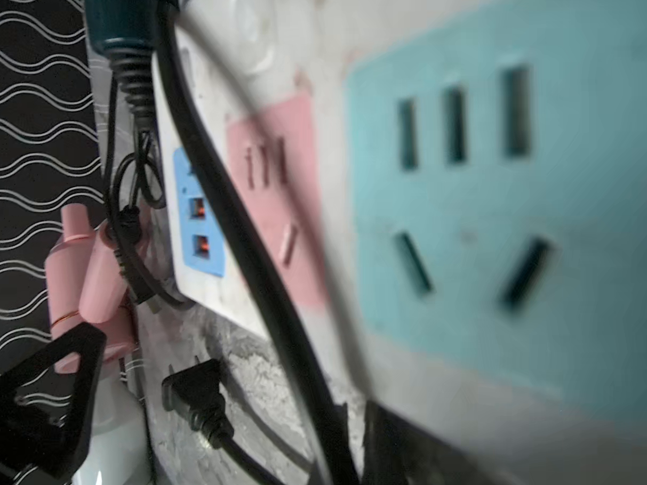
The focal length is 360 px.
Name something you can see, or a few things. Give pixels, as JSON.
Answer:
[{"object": "black cord", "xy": [245, 251]}]

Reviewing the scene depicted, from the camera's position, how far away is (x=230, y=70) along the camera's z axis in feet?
0.252

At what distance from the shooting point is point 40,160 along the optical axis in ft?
1.570

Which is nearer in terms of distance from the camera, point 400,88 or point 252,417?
point 400,88

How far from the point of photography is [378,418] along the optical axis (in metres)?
0.086

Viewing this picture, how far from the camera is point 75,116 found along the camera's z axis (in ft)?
1.616

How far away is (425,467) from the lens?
85 millimetres

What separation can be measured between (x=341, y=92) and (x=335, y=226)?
0.061 feet

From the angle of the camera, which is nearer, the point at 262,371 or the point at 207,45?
the point at 207,45

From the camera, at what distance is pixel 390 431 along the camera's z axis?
0.083 metres

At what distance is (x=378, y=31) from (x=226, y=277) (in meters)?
0.065

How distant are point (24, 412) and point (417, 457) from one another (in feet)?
0.794

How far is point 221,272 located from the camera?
9.4 cm

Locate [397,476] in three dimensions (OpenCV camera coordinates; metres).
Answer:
(0.015, 0.042, 0.071)

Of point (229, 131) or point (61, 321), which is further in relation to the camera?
point (61, 321)

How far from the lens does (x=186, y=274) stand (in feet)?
0.386

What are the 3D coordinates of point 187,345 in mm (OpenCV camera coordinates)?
(-85, 60, 242)

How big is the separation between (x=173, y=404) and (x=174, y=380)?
1.0cm
